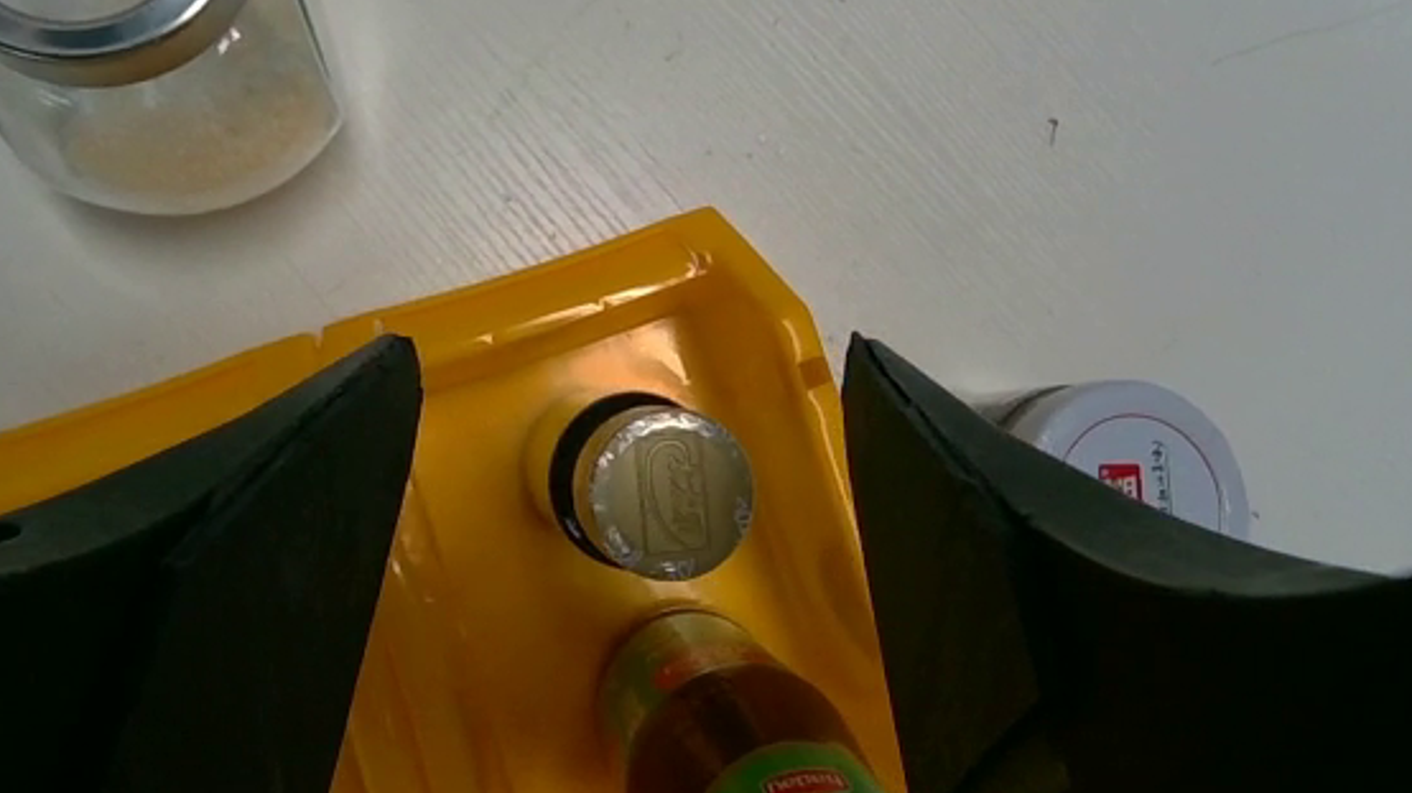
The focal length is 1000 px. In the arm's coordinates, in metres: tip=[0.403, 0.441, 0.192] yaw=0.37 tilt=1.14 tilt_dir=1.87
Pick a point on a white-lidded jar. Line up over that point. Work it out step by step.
White-lidded jar: pixel (1143, 452)
Where the gripper would land: (591, 400)
Error right in the image ≈ 0.134 m
Error up in the image ≈ -0.008 m
Image right, in the arm's axes = (cos(yaw), sin(yaw)) = (cos(0.37), sin(0.37)) = (0.932, 0.362)
Image up, in the arm's axes = (-sin(yaw), cos(yaw)) = (-0.362, 0.932)
Move = error right * image right + error up * image up = 0.134 * (0.932, 0.362) + (-0.008) * (-0.362, 0.932) = (0.128, 0.041) m
New position = tip + move = (0.403, 0.441) + (0.128, 0.041) = (0.531, 0.482) m
Distance to move = sqrt(0.128^2 + 0.041^2) = 0.134 m
Lined up already (within 0.02 m)? 0.134 >= 0.02, so no
